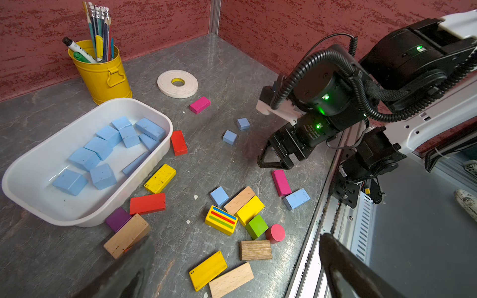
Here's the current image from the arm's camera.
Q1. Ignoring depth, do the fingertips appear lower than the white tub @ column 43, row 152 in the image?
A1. yes

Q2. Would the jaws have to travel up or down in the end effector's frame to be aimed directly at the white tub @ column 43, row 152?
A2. down

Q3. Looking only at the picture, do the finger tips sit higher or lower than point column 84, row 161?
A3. lower

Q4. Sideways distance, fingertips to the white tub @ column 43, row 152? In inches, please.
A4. 13.1 inches left

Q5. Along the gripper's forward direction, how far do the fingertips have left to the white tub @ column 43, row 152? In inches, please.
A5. 7.6 inches

